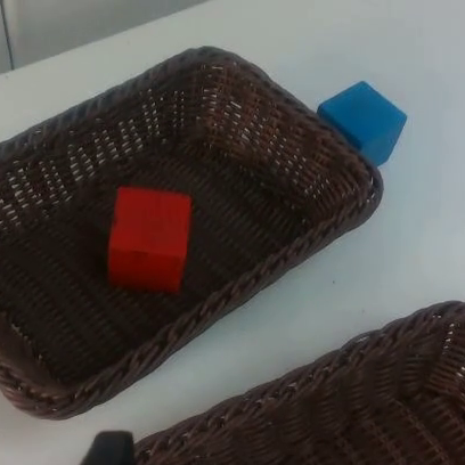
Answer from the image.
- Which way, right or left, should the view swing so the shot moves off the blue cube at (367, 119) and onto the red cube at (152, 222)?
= left
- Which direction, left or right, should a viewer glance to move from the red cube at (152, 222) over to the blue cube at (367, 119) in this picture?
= right
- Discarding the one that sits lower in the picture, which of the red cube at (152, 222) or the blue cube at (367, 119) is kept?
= the blue cube
